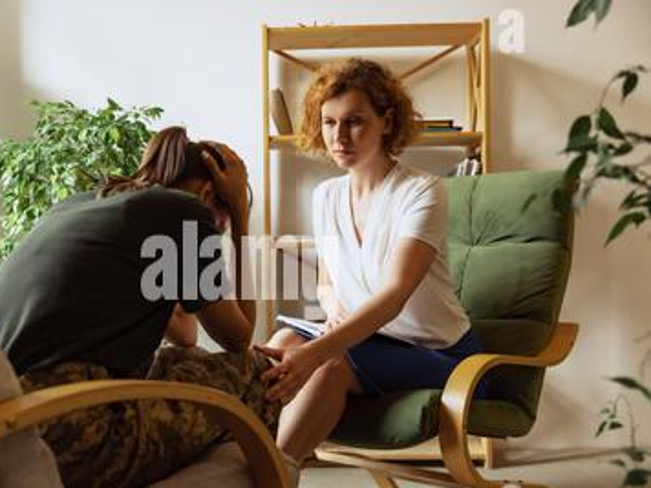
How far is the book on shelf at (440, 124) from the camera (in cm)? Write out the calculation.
Edges: (419, 126), (461, 126)
Physical span ≈ 14.3 cm
Span in the image = 461 - 419 = 42 px
Focal length ≈ 900 px
Depth = focal length * physical span / span in the image = 900 * 14.3 / 42 = 306.4 cm
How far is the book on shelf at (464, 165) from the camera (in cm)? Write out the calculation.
Edges: (448, 172), (482, 169)
Physical span ≈ 11.7 cm
Span in the image = sqrt((482 - 448)^2 + (172 - 169)^2) = 34 px
Depth = focal length * physical span / span in the image = 900 * 11.7 / 34 = 309.7 cm
